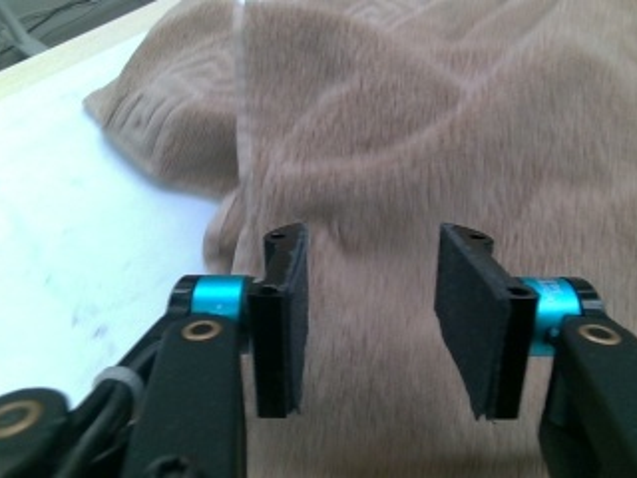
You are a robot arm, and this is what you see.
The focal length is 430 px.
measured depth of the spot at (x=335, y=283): 14.1 centimetres
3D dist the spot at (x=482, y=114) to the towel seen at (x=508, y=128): 1.1 centimetres
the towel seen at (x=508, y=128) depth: 16.7 centimetres
